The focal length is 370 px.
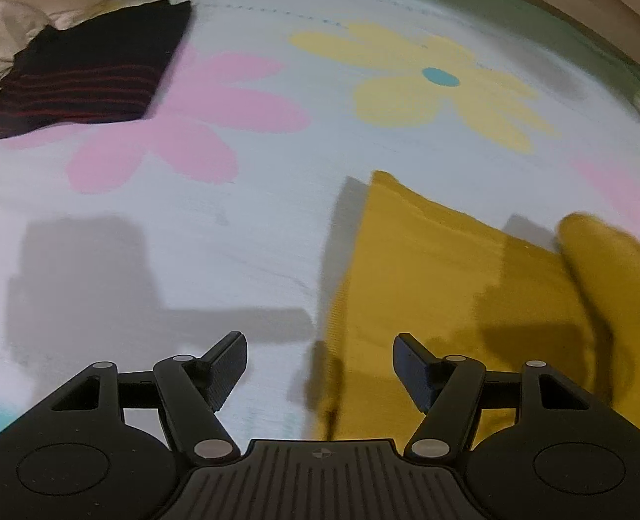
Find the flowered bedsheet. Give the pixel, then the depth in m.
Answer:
(226, 232), 0.239 m

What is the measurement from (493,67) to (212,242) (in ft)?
1.49

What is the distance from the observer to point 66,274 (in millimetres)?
203

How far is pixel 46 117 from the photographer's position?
26.1cm

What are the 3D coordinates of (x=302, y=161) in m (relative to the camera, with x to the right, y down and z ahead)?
(-0.013, -0.077, 0.282)

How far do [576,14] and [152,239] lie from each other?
3.590ft

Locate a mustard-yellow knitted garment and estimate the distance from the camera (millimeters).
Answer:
(448, 281), 242 millimeters

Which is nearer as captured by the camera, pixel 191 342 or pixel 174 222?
pixel 191 342

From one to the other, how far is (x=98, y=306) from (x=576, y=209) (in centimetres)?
42.3

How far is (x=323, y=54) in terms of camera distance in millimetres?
368

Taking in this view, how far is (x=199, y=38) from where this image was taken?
35.7 cm

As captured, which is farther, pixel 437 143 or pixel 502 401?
pixel 437 143

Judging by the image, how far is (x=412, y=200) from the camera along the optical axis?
0.892 ft

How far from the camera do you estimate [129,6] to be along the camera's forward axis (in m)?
0.39

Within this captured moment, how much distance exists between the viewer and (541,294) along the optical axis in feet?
0.81

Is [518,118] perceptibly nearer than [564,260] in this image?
No

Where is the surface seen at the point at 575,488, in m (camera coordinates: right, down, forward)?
(0.044, 0.039, 0.043)

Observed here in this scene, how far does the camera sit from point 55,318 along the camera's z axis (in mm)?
187

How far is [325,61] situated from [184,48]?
0.16 m
